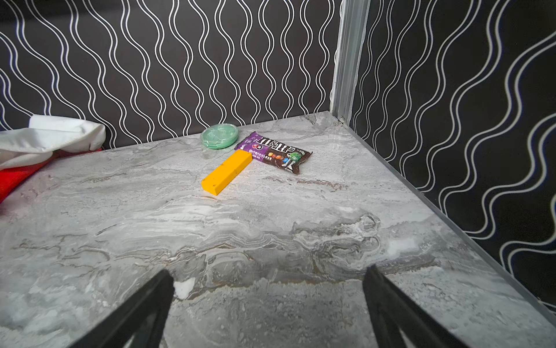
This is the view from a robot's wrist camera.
Q1. The location of the green lid seen at column 219, row 135: how do I move the purple candy packet seen at column 271, row 151 there, using the camera's left/right, up/down and forward/back?
a) 3.9 inches to the right, 1.3 inches up, 2.0 inches forward
b) 3.9 inches to the left, 1.3 inches up, 2.0 inches forward
c) 3.9 inches to the left, 1.3 inches down, 2.0 inches forward
d) 3.9 inches to the right, 1.3 inches down, 2.0 inches forward
A1. b

Q2. Is the width of the green lid larger than 5.6 inches?
a) Yes
b) No
A2. b

Q3. Looking through the camera, how would the purple candy packet seen at column 271, row 151 have to move, left/right, up/down and forward/back, to end up at the yellow block seen at column 213, row 184?
a) 3.3 inches to the left, 1.9 inches up, 1.8 inches back
b) 3.3 inches to the left, 1.9 inches down, 1.8 inches back
c) 3.3 inches to the right, 1.9 inches down, 1.8 inches back
d) 3.3 inches to the right, 1.9 inches up, 1.8 inches back
A3. b

